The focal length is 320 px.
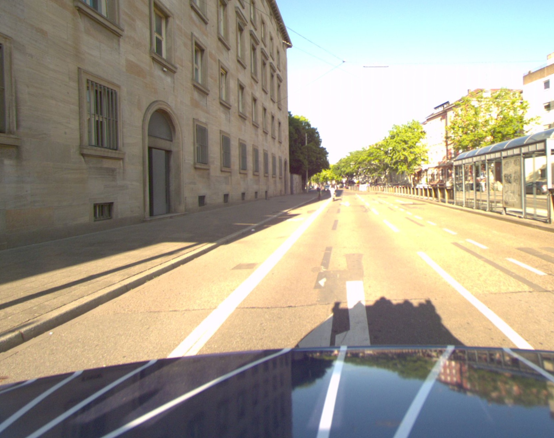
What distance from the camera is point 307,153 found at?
5281cm

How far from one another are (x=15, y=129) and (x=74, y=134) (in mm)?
1570

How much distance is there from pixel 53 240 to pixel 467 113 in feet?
160

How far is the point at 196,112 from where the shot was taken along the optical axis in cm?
1667

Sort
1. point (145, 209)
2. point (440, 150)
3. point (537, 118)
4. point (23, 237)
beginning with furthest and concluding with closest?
point (440, 150) → point (537, 118) → point (145, 209) → point (23, 237)

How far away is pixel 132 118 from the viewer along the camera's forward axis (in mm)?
12159

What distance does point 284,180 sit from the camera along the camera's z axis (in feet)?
126

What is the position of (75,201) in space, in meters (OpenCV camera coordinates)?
(-5.33, -0.56, 10.11)

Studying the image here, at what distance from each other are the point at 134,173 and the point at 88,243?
346 cm

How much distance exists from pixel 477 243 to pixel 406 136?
58.1m

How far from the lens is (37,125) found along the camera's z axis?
8.91 meters

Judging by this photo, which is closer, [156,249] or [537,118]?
[156,249]

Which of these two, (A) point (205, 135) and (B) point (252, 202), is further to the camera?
(B) point (252, 202)

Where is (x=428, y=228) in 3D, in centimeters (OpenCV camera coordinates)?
(534, 35, 1032)

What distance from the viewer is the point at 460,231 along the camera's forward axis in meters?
9.23

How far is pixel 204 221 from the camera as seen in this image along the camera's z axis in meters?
14.7

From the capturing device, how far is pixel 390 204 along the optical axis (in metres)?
21.5

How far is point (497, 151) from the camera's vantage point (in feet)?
36.5

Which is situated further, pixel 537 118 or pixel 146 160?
pixel 537 118

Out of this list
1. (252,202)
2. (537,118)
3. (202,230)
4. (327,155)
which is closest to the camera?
(202,230)

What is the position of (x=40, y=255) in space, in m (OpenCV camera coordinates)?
(-5.06, 0.74, 8.46)

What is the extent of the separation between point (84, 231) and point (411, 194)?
83.2 feet

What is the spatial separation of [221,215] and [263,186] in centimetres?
1281
